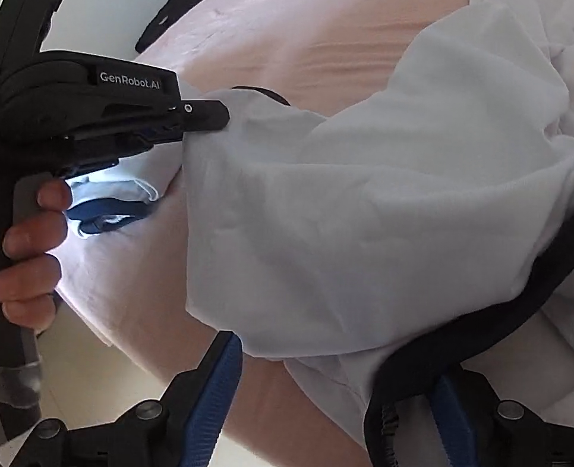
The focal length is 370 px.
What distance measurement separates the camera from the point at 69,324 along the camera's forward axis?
3.826 feet

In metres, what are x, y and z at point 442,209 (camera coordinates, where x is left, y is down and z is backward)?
(-0.041, -0.007, -0.091)

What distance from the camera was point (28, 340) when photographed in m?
0.114

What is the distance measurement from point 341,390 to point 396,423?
2.5 centimetres

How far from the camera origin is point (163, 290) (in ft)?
0.692

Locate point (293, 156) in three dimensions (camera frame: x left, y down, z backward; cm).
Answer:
(-0.3, -3.4, -16.3)

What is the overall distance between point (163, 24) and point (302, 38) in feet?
6.157

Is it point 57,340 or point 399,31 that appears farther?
point 57,340

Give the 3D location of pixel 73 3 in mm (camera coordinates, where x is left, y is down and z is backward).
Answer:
(1236, -1265, -1494)

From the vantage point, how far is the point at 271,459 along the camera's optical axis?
0.418 feet

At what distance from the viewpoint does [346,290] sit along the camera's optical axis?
11.1 centimetres

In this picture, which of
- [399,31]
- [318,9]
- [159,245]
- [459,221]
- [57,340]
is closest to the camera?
[459,221]

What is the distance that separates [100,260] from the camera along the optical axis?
0.273 m

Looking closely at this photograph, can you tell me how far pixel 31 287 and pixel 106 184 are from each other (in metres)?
0.164

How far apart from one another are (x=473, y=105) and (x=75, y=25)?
2208mm

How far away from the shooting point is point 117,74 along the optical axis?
123 millimetres

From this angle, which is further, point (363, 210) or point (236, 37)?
point (236, 37)

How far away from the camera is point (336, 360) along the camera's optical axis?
12.9 cm

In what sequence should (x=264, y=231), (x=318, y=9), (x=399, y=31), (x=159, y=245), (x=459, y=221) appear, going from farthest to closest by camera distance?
1. (x=318, y=9)
2. (x=399, y=31)
3. (x=159, y=245)
4. (x=264, y=231)
5. (x=459, y=221)

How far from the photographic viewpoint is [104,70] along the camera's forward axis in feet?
0.384

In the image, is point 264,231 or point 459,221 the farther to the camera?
point 264,231

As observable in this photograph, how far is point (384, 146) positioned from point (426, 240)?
0.058 m

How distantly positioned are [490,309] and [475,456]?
0.045m
